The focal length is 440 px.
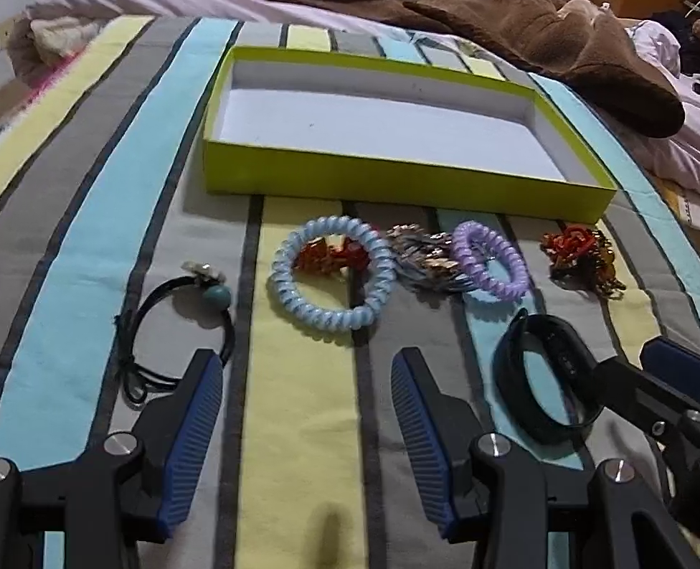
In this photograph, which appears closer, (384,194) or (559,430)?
(559,430)

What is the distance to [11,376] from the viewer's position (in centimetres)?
14.2

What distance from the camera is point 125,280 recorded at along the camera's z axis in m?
0.188

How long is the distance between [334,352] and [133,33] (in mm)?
406

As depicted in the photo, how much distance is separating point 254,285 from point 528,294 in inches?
5.77

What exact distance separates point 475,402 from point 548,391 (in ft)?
0.143

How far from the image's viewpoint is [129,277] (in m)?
0.189

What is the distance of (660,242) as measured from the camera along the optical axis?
0.302m

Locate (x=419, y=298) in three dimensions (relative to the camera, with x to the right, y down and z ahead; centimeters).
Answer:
(3.5, 0.7, 21.7)

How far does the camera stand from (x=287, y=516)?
0.140 metres

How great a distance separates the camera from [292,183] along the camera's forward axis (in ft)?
0.784

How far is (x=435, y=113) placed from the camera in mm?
350

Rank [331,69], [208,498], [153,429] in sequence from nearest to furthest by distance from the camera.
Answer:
1. [153,429]
2. [208,498]
3. [331,69]

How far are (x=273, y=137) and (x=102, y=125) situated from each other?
0.126 metres

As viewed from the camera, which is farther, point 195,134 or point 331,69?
point 331,69

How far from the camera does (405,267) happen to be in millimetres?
223

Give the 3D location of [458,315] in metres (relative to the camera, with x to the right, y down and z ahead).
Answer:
(0.054, 0.016, 0.215)

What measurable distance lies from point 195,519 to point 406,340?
4.66 inches

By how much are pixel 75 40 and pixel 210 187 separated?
55.2cm

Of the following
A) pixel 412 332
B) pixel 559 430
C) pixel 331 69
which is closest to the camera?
pixel 559 430

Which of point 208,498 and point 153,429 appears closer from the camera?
point 153,429

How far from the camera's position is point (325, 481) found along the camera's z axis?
152 mm

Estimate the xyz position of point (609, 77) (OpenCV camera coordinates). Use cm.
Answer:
(41.0, -30.2, 53.7)
